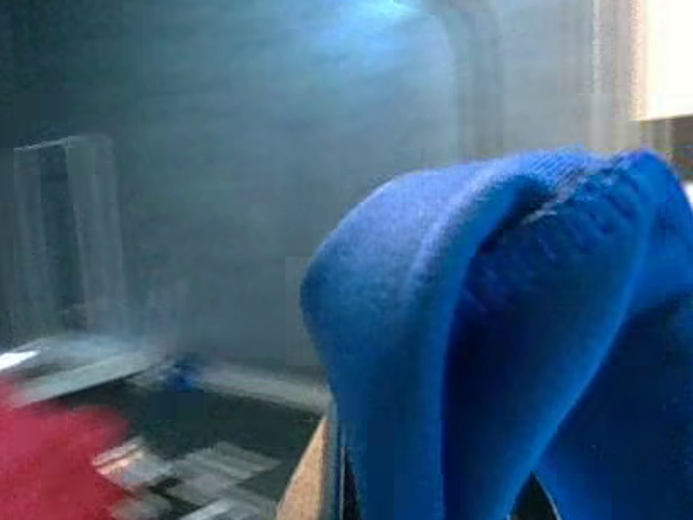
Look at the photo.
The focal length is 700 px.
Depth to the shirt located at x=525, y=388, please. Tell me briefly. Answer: Relative to the camera, the shirt located at x=525, y=388 sits at a depth of 6.4 cm.
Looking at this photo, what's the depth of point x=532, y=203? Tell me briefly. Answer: Point x=532, y=203 sits 6.8 cm from the camera.
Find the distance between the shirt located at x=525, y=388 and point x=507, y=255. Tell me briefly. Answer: Taking depth into account, the shirt located at x=525, y=388 and point x=507, y=255 are 1.3 cm apart.
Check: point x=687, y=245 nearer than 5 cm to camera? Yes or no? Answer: no
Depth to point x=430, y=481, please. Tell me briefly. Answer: The distance from the camera to point x=430, y=481 is 6.2 cm.
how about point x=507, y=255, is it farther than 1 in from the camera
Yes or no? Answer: yes
